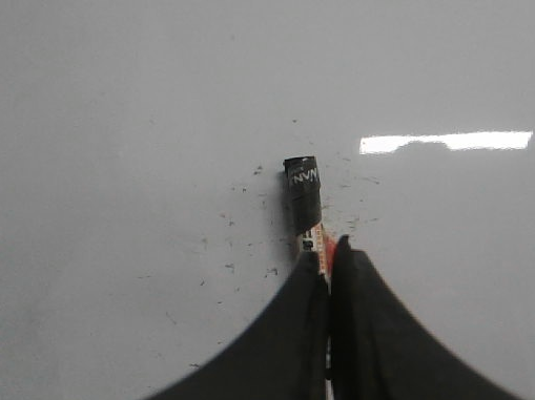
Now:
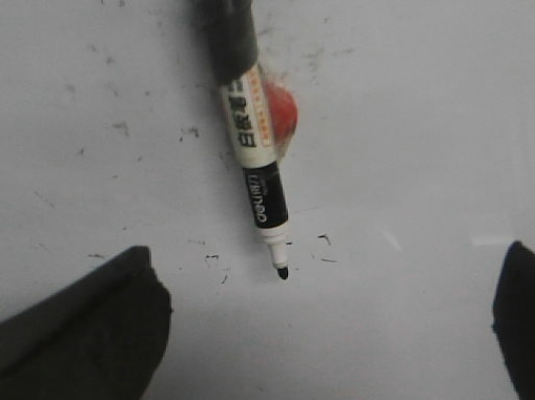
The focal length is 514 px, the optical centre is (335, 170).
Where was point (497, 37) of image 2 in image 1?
[469, 212]
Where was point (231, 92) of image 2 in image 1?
[305, 238]
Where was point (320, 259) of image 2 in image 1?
hidden
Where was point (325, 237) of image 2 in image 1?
hidden
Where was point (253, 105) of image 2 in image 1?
[317, 246]
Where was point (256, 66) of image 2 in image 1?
[320, 224]
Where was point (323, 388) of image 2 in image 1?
out of view
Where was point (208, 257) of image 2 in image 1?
hidden
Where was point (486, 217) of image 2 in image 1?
[478, 342]
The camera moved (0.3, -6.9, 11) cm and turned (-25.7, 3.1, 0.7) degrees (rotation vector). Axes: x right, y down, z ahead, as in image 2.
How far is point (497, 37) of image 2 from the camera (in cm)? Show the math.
Match in image 1: (469, 212)
Lens distortion: small
With the camera's turn undone = (469, 212) rotated by (25.7, -3.1, -0.7) degrees = (446, -28)
Shift in y = -28 - 37 = -65 px
Pixels from centre = -28 - 170 = -198 px
Depth = (focal length * move down - pixels from centre * move ahead) / shift = (514 * (-6.9) - (-198) * 11) / (-65) = (-3546.6 - (-2178)) / (-65) = -1368.6 / (-65) = 21.1 cm
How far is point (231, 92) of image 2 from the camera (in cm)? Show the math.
Match in image 1: (305, 238)
Lens distortion: small
With the camera's turn undone = (305, 238) rotated by (25.7, -3.1, -0.7) degrees = (274, 2)
Shift in y = 2 - 92 = -90 px
Pixels from centre = 2 - 170 = -168 px
Depth = (focal length * move down - pixels from centre * move ahead) / shift = (514 * (-6.9) - (-168) * 11) / (-90) = (-3546.6 - (-1848)) / (-90) = -1698.6 / (-90) = 18.9 cm
